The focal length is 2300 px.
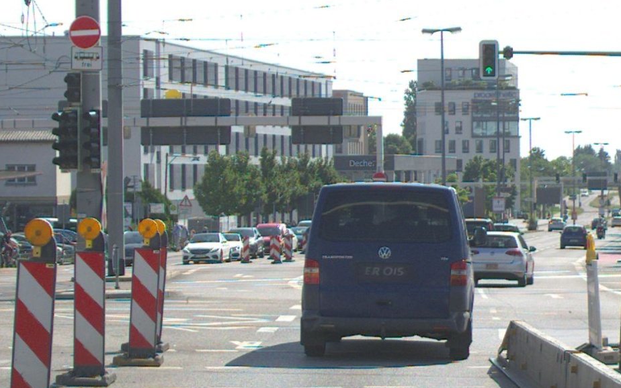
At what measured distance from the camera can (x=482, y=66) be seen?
2462 inches

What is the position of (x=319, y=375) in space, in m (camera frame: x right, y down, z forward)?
(0.08, 1.75, 22.23)

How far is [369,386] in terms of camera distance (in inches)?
821

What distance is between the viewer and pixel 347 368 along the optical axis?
2329 centimetres

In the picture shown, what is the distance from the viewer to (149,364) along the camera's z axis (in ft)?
76.7

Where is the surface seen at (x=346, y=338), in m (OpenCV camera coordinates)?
(0.40, 1.58, 25.30)

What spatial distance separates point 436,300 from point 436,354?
1.79 metres

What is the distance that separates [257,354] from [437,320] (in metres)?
2.23

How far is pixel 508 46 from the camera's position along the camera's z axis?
203ft

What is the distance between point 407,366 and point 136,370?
3.07m

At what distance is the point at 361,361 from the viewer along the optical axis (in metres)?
24.5

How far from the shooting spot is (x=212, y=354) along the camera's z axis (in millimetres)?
25207

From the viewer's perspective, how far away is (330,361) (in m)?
24.4

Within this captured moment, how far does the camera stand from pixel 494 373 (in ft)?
75.4

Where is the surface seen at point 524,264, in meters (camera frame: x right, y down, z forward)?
(5.60, 1.83, 60.08)
